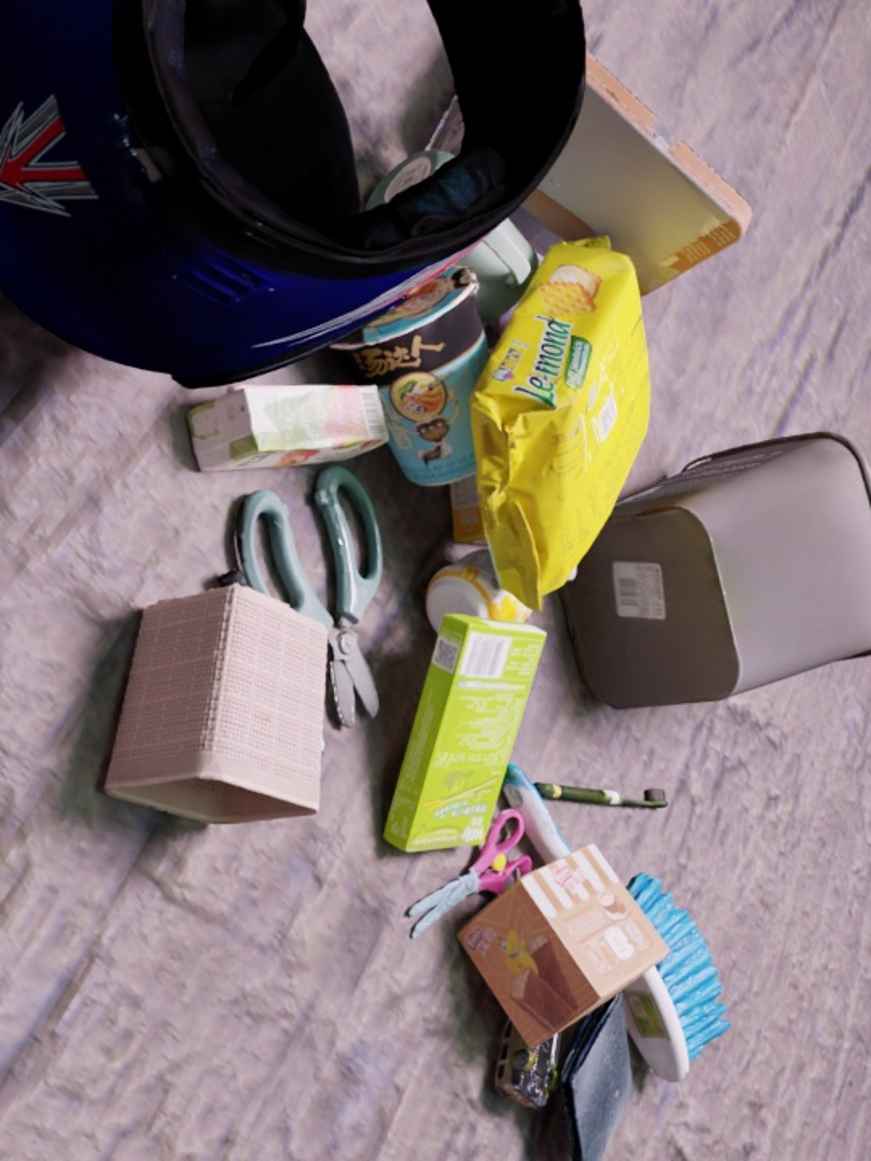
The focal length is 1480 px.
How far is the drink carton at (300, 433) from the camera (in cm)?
90.9
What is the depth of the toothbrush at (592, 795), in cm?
117.2
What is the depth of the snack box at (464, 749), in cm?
98.3
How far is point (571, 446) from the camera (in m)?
0.98
